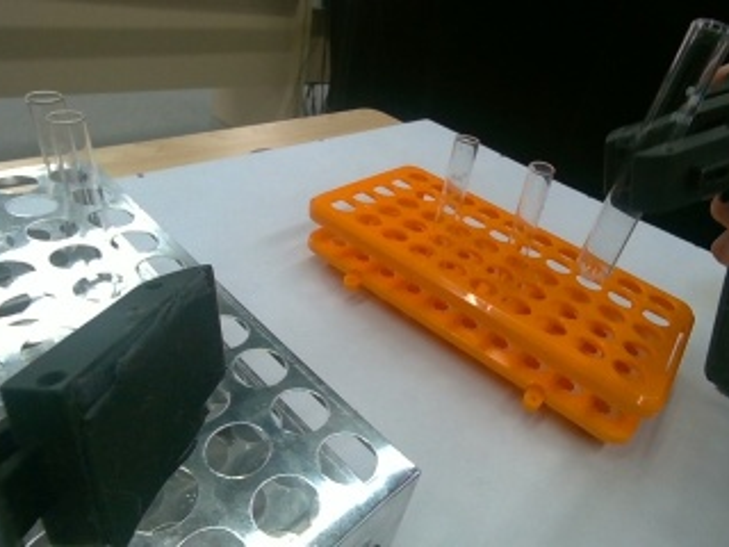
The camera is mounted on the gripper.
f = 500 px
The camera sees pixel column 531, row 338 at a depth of 10.2 in.
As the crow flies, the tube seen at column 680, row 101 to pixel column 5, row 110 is 64.5 in.
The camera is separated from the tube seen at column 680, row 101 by 6.5 in.
